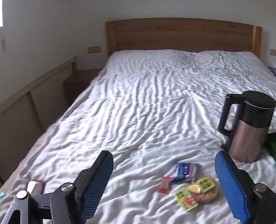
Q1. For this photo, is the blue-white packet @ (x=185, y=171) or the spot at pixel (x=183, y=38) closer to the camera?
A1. blue-white packet @ (x=185, y=171)

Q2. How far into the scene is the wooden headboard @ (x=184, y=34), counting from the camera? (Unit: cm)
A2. 168

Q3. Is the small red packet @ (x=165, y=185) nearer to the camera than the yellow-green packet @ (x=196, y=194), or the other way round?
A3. yellow-green packet

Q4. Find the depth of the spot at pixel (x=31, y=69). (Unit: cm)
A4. 125

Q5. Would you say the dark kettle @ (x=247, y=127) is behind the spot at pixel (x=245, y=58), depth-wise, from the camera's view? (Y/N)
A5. N

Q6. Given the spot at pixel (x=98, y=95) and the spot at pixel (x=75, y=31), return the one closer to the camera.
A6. spot at pixel (x=98, y=95)

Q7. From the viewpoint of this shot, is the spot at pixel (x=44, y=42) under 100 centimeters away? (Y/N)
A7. N

